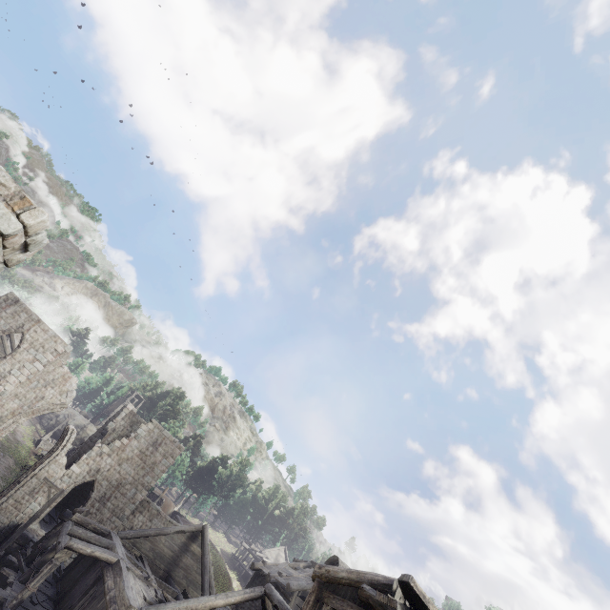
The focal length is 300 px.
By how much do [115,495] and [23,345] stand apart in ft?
45.2

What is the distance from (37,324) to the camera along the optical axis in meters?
23.9

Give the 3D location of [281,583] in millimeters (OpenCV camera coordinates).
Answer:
(-1780, 21252, 23250)

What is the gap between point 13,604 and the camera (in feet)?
41.6

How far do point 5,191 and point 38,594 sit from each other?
778 inches

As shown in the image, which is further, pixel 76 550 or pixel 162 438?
pixel 162 438

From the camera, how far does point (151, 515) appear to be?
2669 centimetres

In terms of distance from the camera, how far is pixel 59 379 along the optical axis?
24172 mm

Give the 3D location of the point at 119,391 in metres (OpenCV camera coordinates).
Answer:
(-42.13, 19.60, 69.31)

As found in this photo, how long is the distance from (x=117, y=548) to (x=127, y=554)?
0.96 metres

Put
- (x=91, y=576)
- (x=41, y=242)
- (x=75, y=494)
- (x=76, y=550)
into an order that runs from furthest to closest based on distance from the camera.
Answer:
(x=75, y=494) → (x=91, y=576) → (x=76, y=550) → (x=41, y=242)

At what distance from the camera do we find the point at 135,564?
16.7m

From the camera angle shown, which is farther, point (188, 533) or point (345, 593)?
point (188, 533)

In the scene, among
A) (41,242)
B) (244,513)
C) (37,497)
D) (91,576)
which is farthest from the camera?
(244,513)

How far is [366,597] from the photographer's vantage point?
663cm

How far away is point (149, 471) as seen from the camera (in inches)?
1041

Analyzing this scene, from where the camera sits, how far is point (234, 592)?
43.7 ft

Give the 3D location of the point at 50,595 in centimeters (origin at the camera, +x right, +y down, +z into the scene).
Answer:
(-1270, 1445, 1519)

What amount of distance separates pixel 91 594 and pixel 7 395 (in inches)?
628

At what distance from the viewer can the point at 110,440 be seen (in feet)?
97.5

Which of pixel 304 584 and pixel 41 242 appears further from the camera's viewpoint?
pixel 304 584

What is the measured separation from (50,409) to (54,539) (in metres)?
9.93

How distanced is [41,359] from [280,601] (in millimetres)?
23459
